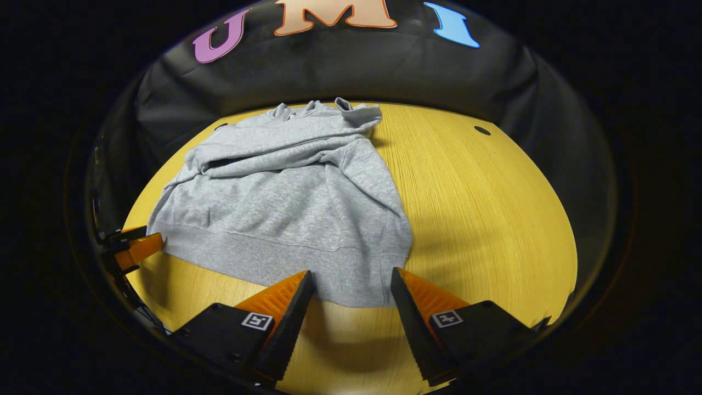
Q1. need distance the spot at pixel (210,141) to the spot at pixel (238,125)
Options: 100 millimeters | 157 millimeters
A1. 100 millimeters

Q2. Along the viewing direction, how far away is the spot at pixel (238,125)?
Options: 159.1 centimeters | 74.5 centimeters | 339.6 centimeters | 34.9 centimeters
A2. 34.9 centimeters

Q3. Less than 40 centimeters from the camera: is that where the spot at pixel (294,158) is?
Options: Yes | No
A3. Yes

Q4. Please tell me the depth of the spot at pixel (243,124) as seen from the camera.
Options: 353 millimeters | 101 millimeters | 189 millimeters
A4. 353 millimeters

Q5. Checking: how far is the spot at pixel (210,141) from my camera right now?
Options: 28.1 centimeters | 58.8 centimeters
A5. 28.1 centimeters

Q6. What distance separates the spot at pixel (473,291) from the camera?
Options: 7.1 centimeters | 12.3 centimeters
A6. 12.3 centimeters

